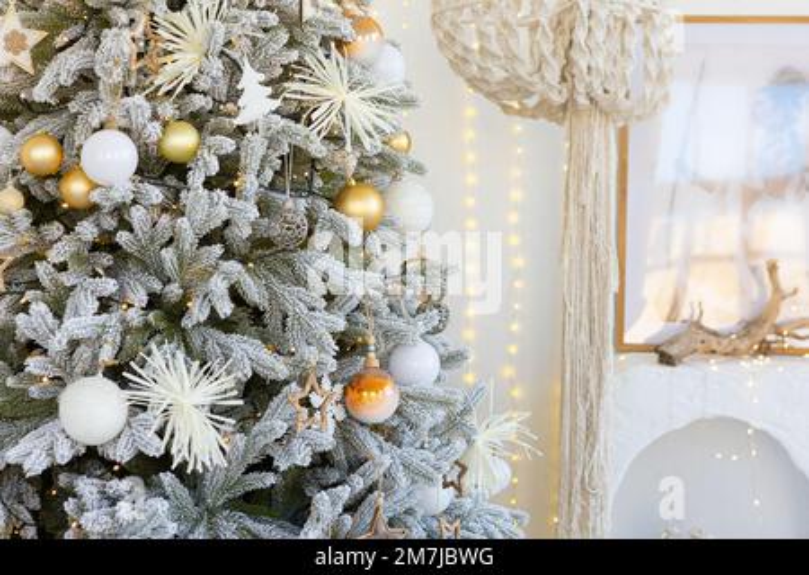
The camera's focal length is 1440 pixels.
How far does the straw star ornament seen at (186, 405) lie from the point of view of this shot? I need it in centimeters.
180 cm
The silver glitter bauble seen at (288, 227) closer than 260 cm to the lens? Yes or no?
Yes
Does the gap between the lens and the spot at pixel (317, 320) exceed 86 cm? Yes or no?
Yes
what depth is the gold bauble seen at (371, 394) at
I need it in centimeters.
191 cm
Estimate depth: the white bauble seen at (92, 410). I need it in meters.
1.76 m
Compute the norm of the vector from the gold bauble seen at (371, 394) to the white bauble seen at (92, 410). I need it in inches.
15 in
